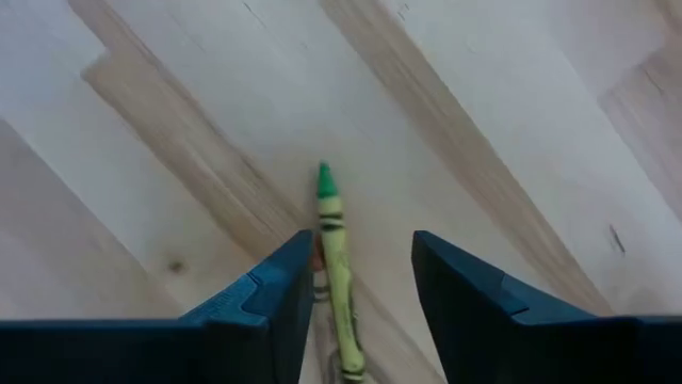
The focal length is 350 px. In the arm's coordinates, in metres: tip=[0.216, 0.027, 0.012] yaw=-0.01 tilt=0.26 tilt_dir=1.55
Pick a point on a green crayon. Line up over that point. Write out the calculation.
Green crayon: at (333, 245)
Spot straight below the gripper: (366, 233)
Error right in the picture ≈ -0.013 m
Error up in the picture ≈ -0.003 m
Picture right, in the arm's axes = (cos(yaw), sin(yaw)) = (cos(-0.01), sin(-0.01)) = (1.000, -0.010)
Picture up, in the arm's axes = (-sin(yaw), cos(yaw)) = (0.010, 1.000)
Move = error right * picture right + error up * picture up = -0.013 * (1.000, -0.010) + (-0.003) * (0.010, 1.000) = (-0.013, -0.003) m
Target = tip + move = (0.216, 0.027) + (-0.013, -0.003) = (0.203, 0.024) m
Distance to move = sqrt((-0.013)^2 + (-0.003)^2) = 0.013 m
Lined up already (within 0.02 m)? 0.013 < 0.02, so yes
